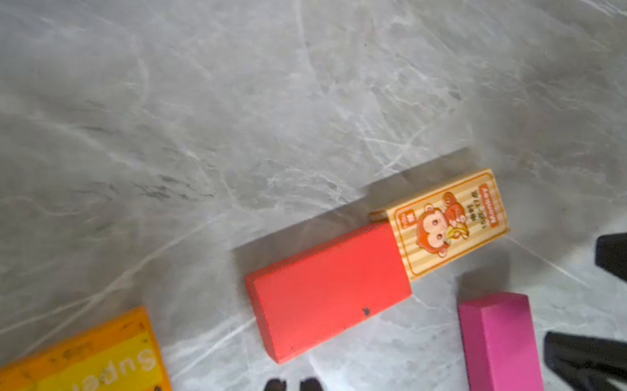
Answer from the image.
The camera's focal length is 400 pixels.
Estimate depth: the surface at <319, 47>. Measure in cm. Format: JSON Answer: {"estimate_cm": 17.5}
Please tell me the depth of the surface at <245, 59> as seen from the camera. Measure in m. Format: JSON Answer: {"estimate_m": 0.160}
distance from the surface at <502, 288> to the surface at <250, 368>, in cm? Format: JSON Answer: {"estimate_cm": 12.7}
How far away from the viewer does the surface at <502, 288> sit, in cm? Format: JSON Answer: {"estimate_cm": 20.1}
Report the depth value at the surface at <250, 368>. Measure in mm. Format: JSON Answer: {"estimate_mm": 149}
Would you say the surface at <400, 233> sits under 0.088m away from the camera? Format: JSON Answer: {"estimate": false}
